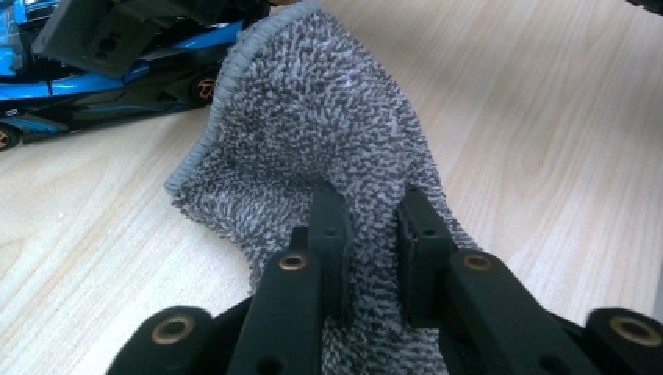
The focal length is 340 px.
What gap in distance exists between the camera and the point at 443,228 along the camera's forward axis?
7.5 centimetres

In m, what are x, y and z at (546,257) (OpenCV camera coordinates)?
(0.099, 0.032, 0.156)

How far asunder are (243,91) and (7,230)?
11.7cm

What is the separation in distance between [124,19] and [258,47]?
0.170 ft

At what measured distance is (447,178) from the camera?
0.534 feet

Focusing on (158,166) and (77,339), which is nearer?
(77,339)

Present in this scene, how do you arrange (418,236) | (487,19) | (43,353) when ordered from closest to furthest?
(418,236), (43,353), (487,19)

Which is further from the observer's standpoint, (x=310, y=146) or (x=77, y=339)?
(x=77, y=339)

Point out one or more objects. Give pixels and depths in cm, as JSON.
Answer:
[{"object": "grey terry cloth", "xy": [313, 133], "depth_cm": 9.1}]

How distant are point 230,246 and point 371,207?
0.077 metres

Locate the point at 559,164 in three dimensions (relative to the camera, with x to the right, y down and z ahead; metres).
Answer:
(0.118, -0.012, 0.175)

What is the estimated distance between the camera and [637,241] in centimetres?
16.6

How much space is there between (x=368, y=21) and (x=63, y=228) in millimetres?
177

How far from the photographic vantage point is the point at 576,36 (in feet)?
0.688

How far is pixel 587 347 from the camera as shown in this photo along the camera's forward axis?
5.5 centimetres

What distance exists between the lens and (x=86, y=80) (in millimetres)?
128

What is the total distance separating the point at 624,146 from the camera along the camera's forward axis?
18.5 cm

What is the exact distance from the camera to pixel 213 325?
58mm
